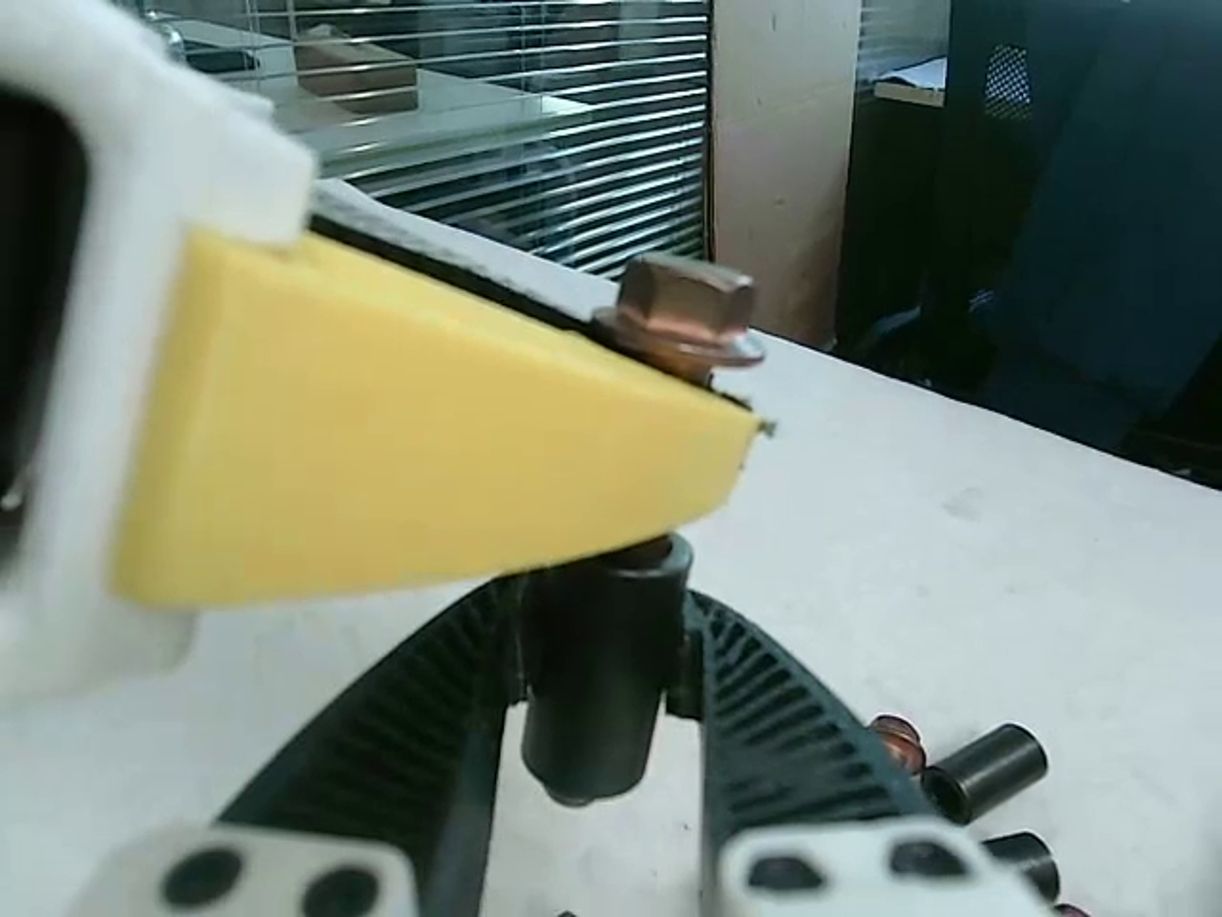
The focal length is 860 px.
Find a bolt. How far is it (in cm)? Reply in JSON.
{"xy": [680, 314], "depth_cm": 10.7}
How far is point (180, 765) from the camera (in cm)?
24.1
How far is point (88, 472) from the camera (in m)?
0.058
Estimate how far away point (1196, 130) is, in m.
0.504
